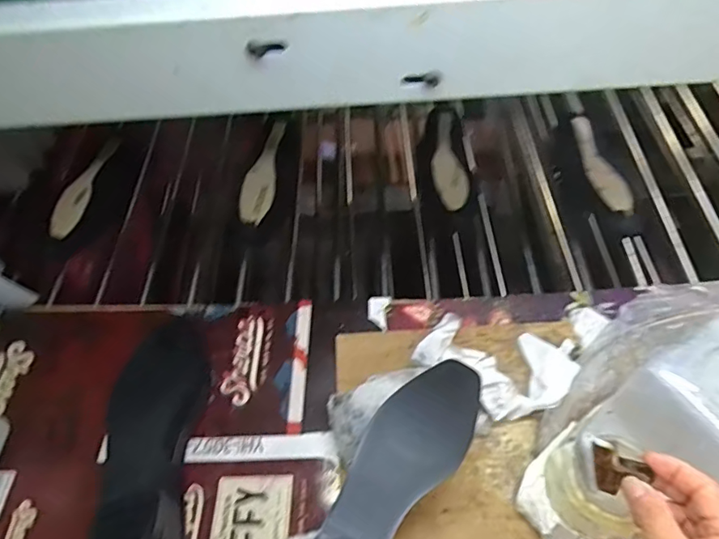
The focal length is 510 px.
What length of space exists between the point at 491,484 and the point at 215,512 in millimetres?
260

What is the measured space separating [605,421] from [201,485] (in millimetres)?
383

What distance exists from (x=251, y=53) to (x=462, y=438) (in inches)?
13.74

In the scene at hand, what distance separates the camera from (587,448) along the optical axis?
15.15 inches

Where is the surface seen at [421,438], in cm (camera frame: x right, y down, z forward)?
(5.3, 14.4, 43.3)

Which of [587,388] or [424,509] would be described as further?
[587,388]

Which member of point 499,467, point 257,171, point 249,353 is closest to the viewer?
point 499,467

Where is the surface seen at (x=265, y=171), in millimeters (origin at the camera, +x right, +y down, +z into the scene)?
(-134, -140, 728)

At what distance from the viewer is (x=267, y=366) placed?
0.568 metres

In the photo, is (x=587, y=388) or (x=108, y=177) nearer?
(x=587, y=388)

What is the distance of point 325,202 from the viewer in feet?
3.562

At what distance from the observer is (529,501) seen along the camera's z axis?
0.440m

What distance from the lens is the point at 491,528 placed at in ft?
1.476

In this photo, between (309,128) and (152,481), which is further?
(309,128)

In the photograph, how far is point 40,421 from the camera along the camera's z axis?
0.567 m

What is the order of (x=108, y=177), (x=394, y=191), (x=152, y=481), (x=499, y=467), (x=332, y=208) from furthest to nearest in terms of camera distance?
(x=394, y=191)
(x=332, y=208)
(x=108, y=177)
(x=499, y=467)
(x=152, y=481)

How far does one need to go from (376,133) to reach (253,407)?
3.044 ft

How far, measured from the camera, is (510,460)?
483mm

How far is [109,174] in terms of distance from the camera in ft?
2.643

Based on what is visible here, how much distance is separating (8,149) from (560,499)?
83.7 cm

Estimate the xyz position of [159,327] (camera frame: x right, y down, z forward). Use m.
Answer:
(-0.234, 0.068, 0.597)

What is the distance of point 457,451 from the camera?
0.428m

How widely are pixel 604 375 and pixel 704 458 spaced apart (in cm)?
13.5
